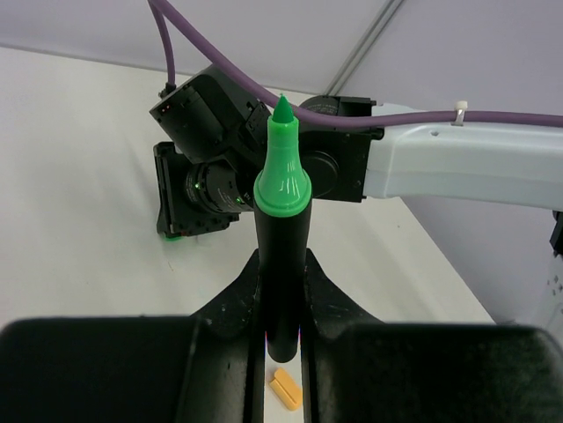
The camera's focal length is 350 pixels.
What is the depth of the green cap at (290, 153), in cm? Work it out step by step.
True size ~ 2.5 cm
Endpoints: (277, 216), (298, 119)
Size in the image = sqrt((298 - 277)**2 + (216 - 119)**2) = 99 px
Depth = focal length * true size / size in the image = 350 * 2.5 / 99 = 8.8 cm
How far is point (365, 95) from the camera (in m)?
0.924
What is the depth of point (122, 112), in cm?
52.7
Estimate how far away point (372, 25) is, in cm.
85.9
